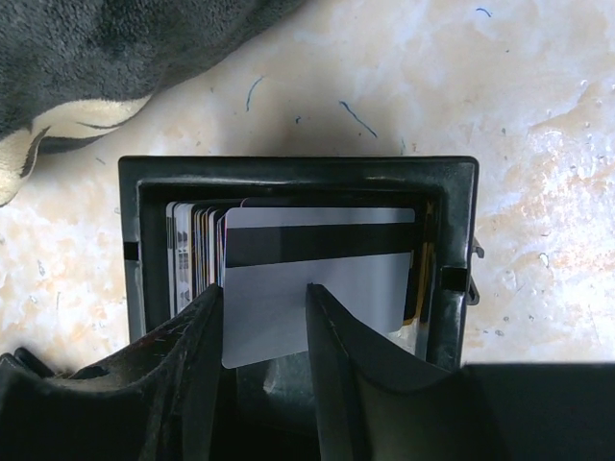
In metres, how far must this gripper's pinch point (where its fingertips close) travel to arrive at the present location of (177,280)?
0.039

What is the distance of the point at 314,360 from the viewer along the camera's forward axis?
0.391 ft

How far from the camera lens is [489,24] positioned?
0.179 meters

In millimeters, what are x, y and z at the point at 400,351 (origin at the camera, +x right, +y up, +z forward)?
(19, -25, 88)

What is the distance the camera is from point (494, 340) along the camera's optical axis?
0.658 feet

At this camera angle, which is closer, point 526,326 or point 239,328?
point 239,328

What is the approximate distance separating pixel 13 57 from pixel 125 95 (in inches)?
1.74

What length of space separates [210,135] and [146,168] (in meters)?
0.076

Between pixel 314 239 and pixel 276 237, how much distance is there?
0.015 meters

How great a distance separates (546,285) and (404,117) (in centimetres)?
9.8

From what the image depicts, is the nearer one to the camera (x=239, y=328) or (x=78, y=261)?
(x=239, y=328)

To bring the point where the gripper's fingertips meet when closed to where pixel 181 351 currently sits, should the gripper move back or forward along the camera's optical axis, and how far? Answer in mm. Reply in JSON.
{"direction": "back", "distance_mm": 64}

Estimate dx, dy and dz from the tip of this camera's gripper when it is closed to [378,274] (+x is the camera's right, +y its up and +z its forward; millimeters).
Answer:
(41, 5, 12)

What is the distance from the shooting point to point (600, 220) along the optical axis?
7.15 inches

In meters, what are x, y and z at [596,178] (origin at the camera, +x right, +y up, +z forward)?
(0.119, 0.022, 0.179)

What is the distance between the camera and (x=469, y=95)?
0.185 meters

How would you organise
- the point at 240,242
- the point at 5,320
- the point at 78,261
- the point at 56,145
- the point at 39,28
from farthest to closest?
the point at 5,320 > the point at 78,261 > the point at 56,145 > the point at 240,242 > the point at 39,28

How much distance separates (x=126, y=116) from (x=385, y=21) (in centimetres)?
12.1

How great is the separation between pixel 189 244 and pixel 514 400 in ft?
0.440

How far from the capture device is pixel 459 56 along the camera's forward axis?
0.184m

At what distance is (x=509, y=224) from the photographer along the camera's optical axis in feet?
0.624

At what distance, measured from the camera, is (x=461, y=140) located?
189 millimetres

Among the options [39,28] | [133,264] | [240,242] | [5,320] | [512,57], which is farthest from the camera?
[5,320]

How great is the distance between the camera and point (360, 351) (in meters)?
0.087

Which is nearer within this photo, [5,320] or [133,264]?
[133,264]

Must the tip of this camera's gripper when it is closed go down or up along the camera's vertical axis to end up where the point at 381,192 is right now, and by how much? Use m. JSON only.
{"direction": "up", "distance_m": 0.036}

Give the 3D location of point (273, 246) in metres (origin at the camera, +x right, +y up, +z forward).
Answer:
(-0.011, -0.005, 0.134)
